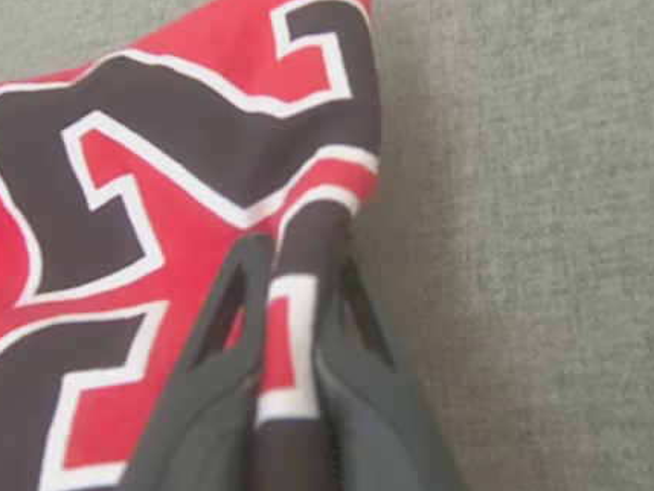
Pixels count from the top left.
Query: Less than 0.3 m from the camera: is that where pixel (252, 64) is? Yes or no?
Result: yes
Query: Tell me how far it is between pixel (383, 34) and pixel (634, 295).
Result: Straight line: 0.067 m.
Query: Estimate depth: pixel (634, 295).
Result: 0.099 m from the camera.
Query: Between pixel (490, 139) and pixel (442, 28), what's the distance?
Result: About 0.027 m, straight-line.
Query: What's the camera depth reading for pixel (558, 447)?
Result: Depth: 0.098 m.
